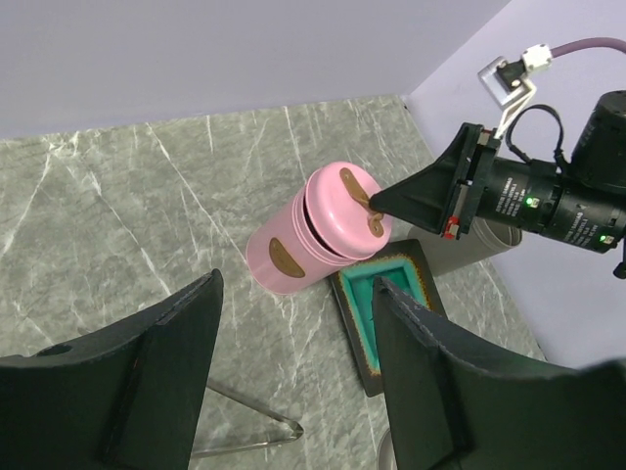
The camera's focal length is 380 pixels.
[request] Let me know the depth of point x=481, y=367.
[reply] ~63 millimetres
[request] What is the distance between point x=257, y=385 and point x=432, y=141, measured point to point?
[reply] ~682 millimetres
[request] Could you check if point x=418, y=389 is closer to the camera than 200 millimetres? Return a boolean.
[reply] True
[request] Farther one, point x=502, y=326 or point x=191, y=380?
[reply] Point x=502, y=326
